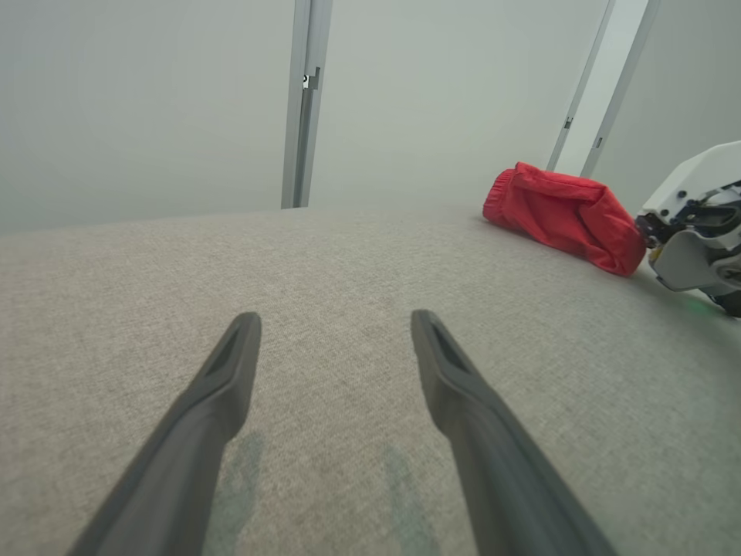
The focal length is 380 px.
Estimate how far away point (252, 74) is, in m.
0.58
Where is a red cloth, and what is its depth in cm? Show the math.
Pixel: (553, 205)
Opposite edges: (495, 181), (644, 244)
Apparent size = √((644 - 495)² + (244 - 181)²) = 162 px
Real size ≈ 14.5 cm
Depth = focal length × real size / apparent size = 380 × 14.5 / 162 = 34.0 cm
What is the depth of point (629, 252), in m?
0.32
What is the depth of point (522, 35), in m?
0.89
